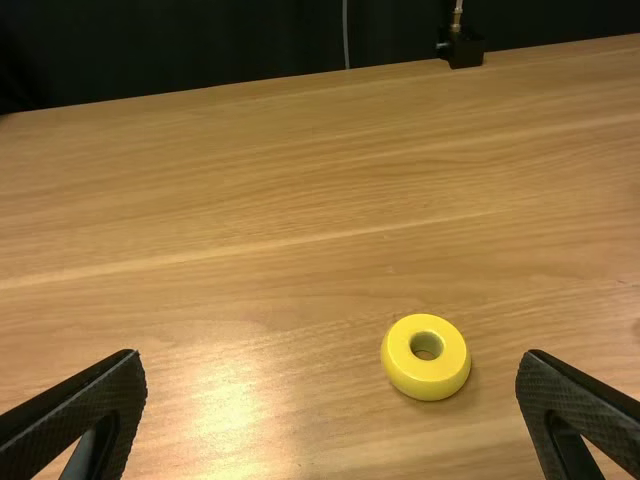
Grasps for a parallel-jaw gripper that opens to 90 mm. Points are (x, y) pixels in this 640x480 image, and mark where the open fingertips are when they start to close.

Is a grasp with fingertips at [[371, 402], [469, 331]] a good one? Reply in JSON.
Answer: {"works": true}

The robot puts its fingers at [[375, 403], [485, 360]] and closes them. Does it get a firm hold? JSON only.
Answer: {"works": true}

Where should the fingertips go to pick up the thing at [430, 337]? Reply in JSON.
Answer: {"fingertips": [[364, 349], [487, 381]]}

